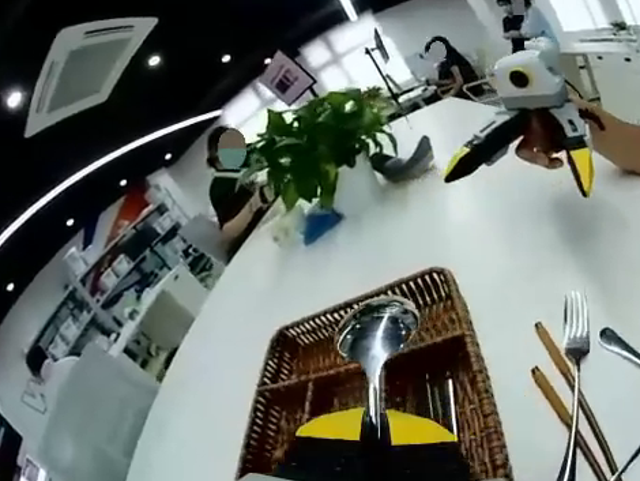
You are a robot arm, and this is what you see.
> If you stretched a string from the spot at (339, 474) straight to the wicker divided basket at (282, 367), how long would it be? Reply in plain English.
I get 32.0 cm.
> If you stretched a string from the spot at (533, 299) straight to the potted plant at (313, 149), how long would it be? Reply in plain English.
I get 49.2 cm.
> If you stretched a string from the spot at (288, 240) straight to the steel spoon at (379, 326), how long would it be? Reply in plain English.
I get 69.0 cm.
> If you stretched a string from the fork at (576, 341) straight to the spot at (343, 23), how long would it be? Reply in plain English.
I get 528.4 cm.
